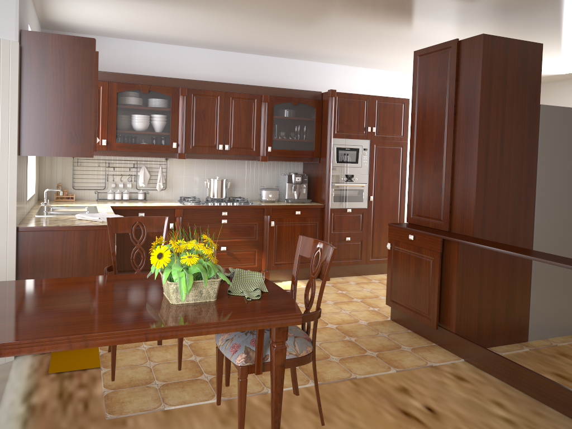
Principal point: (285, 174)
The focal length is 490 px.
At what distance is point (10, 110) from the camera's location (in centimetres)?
296

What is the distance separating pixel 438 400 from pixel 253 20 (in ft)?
10.3

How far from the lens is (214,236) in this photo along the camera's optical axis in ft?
15.9

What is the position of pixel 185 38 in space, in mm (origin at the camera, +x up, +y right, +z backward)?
(1348, -989, -4869)

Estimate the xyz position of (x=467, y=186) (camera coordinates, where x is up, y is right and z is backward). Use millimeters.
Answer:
(-83, 1274, -3461)

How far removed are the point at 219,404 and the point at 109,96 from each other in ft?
10.5

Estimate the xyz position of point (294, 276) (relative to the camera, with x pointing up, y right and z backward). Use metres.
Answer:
(-0.46, 0.04, -2.26)

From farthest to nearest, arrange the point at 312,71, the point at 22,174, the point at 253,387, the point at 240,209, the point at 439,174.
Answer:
the point at 312,71 → the point at 240,209 → the point at 439,174 → the point at 22,174 → the point at 253,387

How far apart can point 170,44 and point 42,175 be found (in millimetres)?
1826

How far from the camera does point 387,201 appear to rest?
5627 mm

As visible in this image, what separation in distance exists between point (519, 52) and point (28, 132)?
131 inches

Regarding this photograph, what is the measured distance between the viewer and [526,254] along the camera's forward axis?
2.78 metres

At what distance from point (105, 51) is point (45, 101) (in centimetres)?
199

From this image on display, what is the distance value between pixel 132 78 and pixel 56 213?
58.0 inches

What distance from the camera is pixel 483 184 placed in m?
3.41

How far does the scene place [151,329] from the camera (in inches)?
60.5

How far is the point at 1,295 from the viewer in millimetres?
1818

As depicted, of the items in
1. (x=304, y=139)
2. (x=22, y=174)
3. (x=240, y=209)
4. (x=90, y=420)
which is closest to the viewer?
(x=90, y=420)

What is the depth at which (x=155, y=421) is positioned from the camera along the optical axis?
7.91ft

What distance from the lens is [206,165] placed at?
539cm

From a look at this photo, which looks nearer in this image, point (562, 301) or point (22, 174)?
point (22, 174)

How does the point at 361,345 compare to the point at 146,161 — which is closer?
the point at 361,345

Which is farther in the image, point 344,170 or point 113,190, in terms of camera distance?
point 344,170
